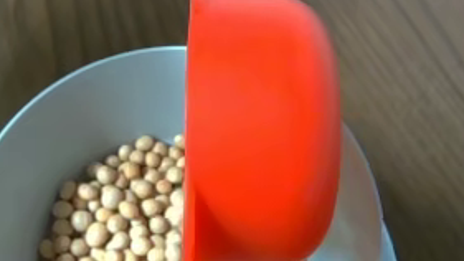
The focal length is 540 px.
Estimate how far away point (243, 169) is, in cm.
9.5
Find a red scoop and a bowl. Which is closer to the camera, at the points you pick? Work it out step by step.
Red scoop: at (260, 61), depth ≈ 10.1 cm
Bowl: at (118, 101), depth ≈ 19.2 cm
Compare the depths: 10.1 < 19.2
Closer to the camera: red scoop
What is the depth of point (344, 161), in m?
0.16
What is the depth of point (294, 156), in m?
0.10
